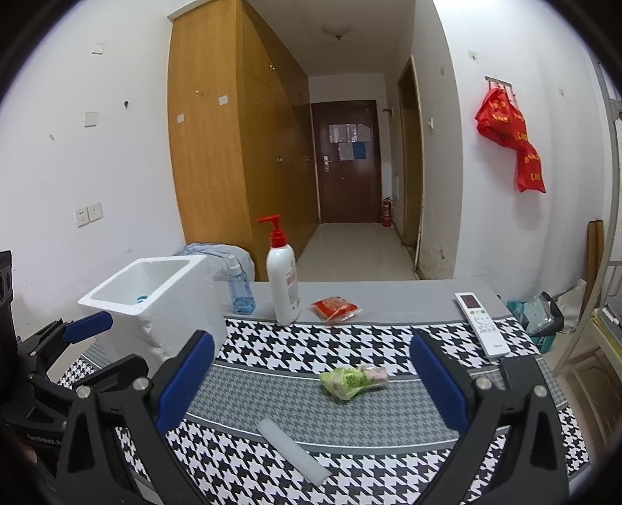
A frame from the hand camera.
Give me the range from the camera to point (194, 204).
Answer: 1499 millimetres
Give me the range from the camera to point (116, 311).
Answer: 210 millimetres
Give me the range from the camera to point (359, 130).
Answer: 3268 millimetres
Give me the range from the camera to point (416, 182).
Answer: 2419 millimetres
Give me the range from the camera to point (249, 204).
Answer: 1464 millimetres
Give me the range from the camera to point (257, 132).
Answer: 1495 millimetres
